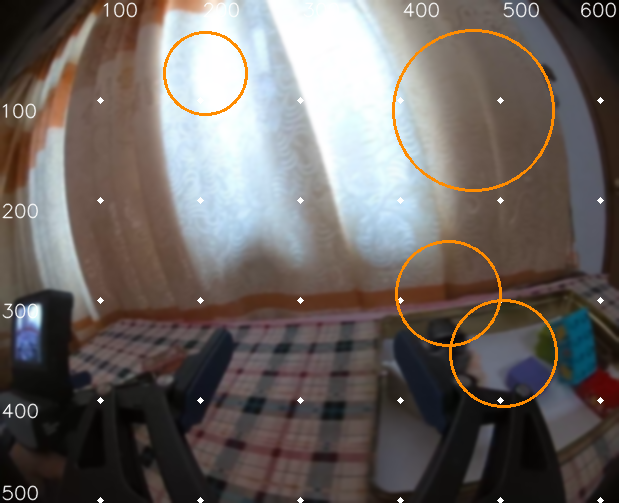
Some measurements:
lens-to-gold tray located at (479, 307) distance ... 23 cm
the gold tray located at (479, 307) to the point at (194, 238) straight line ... 43 cm
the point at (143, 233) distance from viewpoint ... 40 cm
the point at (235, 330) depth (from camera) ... 38 cm
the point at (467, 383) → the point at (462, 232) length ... 32 cm
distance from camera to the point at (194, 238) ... 36 cm
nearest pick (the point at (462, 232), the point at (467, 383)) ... the point at (467, 383)
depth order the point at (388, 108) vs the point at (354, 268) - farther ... the point at (354, 268)
